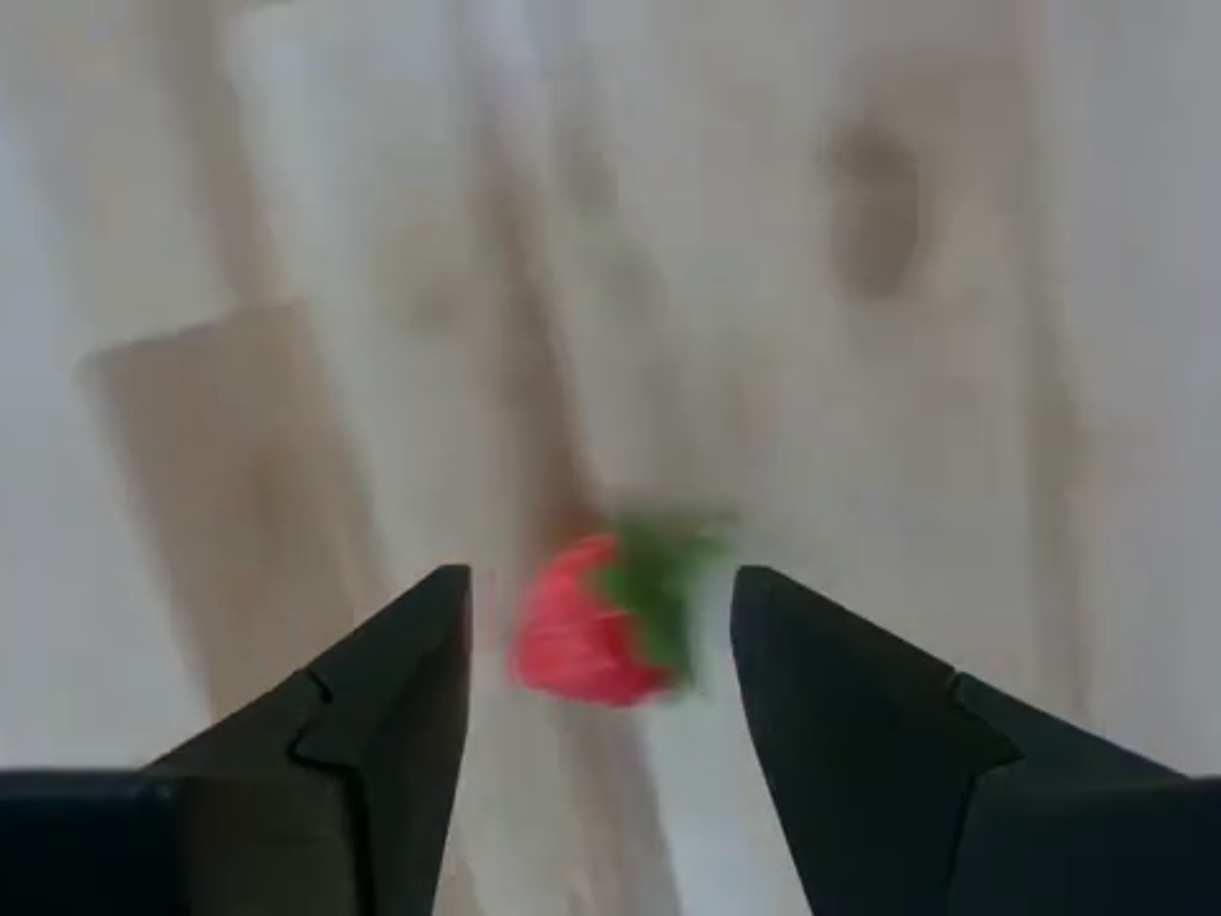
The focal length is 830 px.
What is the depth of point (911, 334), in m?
0.161
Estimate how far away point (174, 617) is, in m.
0.161
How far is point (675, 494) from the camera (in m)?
0.164
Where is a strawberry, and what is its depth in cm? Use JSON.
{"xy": [601, 634], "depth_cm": 15.4}
